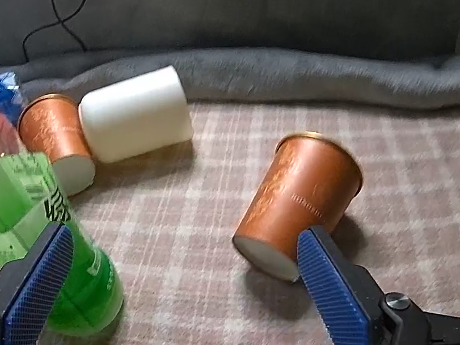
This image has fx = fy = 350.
Q: Which way should the camera pan to push the orange paper cup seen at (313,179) out of the frame as quickly as possible: right or left?
A: Left.
Q: Which image half, left or right, should the arm drop a lid in so it is on the other side from the orange paper cup?
A: Left.
